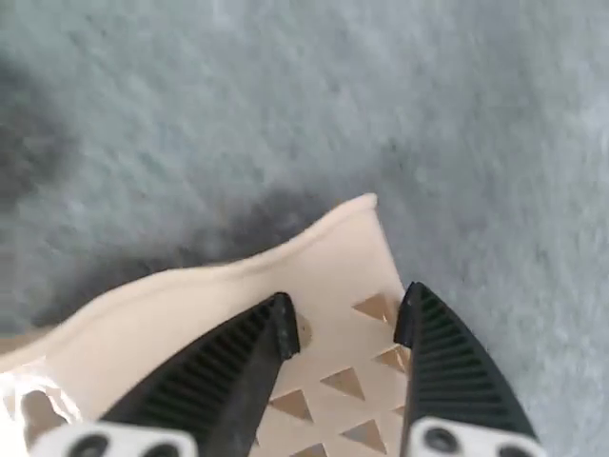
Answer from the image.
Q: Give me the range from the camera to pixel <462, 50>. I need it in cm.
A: Approximately 17.8 cm.
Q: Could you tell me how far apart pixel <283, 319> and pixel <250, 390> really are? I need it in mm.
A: Approximately 26 mm.
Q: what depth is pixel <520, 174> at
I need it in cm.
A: Approximately 19.7 cm.
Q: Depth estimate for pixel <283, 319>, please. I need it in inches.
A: Approximately 4.9 in.
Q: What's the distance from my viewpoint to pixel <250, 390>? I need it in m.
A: Approximately 0.101 m.
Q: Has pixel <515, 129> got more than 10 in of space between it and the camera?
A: No.
